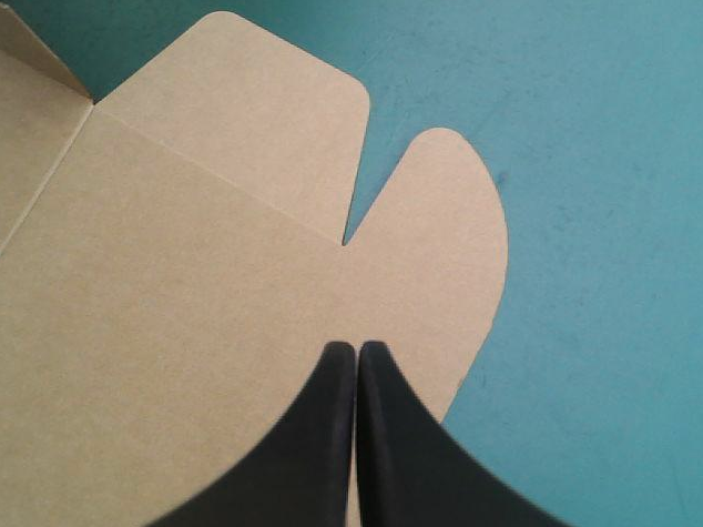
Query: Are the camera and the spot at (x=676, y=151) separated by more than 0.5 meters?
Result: nope
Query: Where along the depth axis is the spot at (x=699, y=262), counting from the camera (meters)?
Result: 0.329 meters.
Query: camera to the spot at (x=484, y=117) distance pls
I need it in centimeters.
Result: Roughly 34.1 centimeters from the viewpoint.
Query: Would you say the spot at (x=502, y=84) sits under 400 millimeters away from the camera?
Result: yep
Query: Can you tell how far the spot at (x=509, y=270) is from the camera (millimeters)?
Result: It's about 332 millimeters away.
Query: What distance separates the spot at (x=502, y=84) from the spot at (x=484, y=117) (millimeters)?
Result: roughly 24 millimeters
